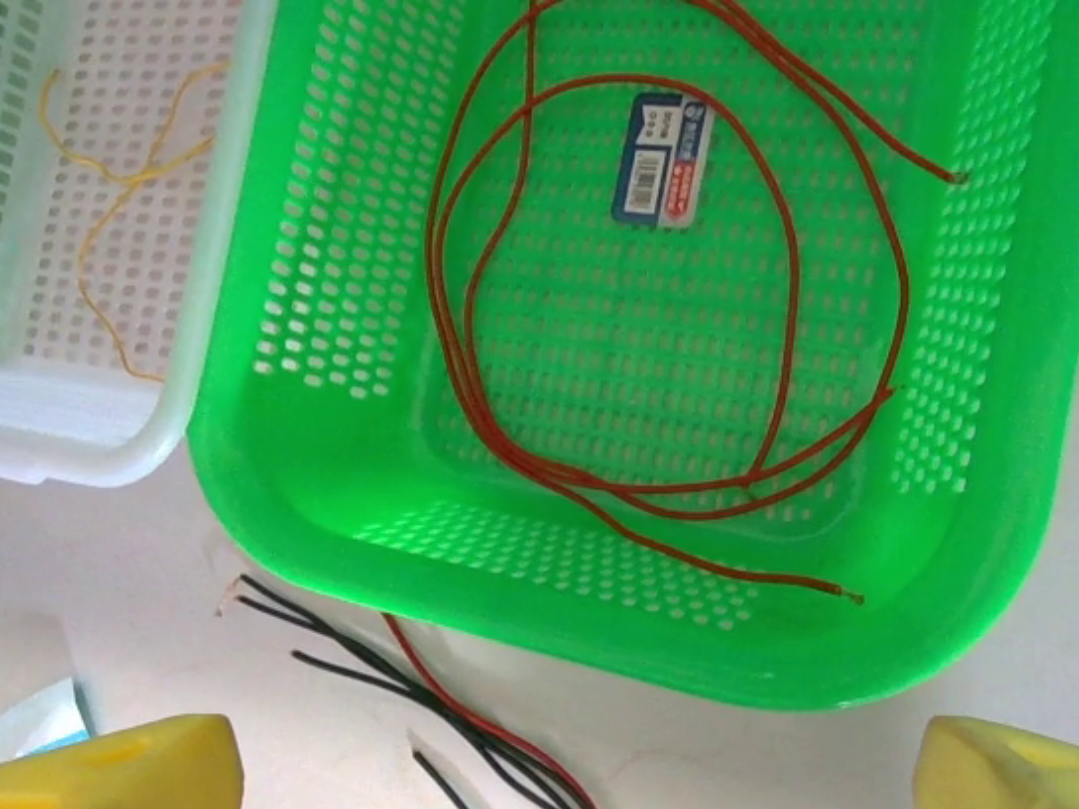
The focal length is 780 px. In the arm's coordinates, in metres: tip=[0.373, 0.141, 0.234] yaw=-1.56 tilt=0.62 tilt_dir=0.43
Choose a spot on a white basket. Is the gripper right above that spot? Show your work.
White basket: at (40, 417)
Spot straight below the gripper: (708, 639)
Error right in the image ≈ -0.272 m
Error up in the image ≈ 0.078 m
Image right, in the arm's axes = (cos(yaw), sin(yaw)) = (cos(-1.56), sin(-1.56)) = (0.011, -1.000)
Image up, in the arm's axes = (-sin(yaw), cos(yaw)) = (1.000, 0.011)
Move = error right × image right + error up × image up = -0.272 × (0.011, -1.000) + 0.078 × (1.000, 0.011) = (0.075, 0.273) m
Target = tip + move = (0.373, 0.141) + (0.075, 0.273) = (0.448, 0.414) m
Length of the move = √(0.075² + 0.273²) = 0.283 m
Lined up (within 0.02 m)? 0.283 ≥ 0.02, so no
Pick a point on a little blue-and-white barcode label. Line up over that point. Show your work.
Little blue-and-white barcode label: at (671, 123)
Spot straight below the gripper: (708, 639)
Error right in the image ≈ -0.022 m
Error up in the image ≈ 0.196 m
Image right, in the arm's axes = (cos(yaw), sin(yaw)) = (cos(-1.56), sin(-1.56)) = (0.011, -1.000)
Image up, in the arm's axes = (-sin(yaw), cos(yaw)) = (1.000, 0.011)
Move = error right × image right + error up × image up = -0.022 × (0.011, -1.000) + 0.196 × (1.000, 0.011) = (0.196, 0.024) m
Target = tip + move = (0.373, 0.141) + (0.196, 0.024) = (0.569, 0.165) m
Length of the move = √(0.196² + 0.024²) = 0.197 m
Lined up before the move (within 0.02 m)? 0.197 ≥ 0.02, so no
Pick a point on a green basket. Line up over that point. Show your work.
Green basket: at (631, 338)
Spot straight below the gripper: (708, 639)
Error right in the image ≈ -0.040 m
Error up in the image ≈ 0.110 m
Image right, in the arm's axes = (cos(yaw), sin(yaw)) = (cos(-1.56), sin(-1.56)) = (0.011, -1.000)
Image up, in the arm's axes = (-sin(yaw), cos(yaw)) = (1.000, 0.011)
Move = error right × image right + error up × image up = -0.040 × (0.011, -1.000) + 0.110 × (1.000, 0.011) = (0.110, 0.041) m
Target = tip + move = (0.373, 0.141) + (0.110, 0.041) = (0.483, 0.182) m
Length of the move = √(0.110² + 0.041²) = 0.117 m
Lined up before the move (within 0.02 m)? 0.117 ≥ 0.02, so no
